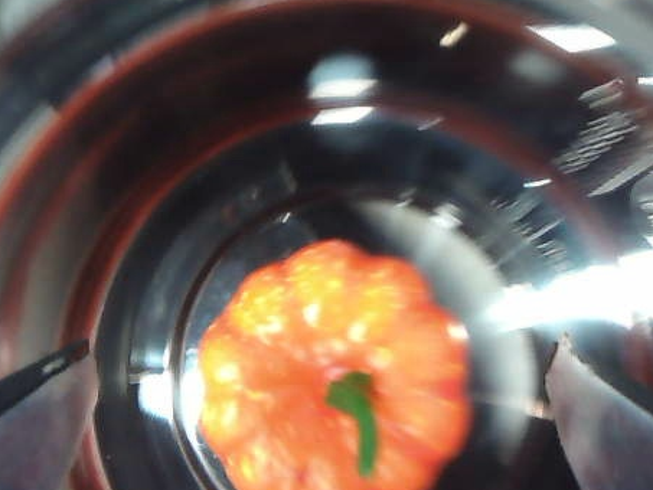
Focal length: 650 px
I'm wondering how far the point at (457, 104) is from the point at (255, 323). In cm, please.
10.0 cm
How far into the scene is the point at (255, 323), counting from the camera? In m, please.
0.175 m
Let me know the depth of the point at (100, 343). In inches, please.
8.8 in
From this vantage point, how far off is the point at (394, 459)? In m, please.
0.167 m
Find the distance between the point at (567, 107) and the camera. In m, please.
0.187 m
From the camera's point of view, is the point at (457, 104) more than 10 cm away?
yes
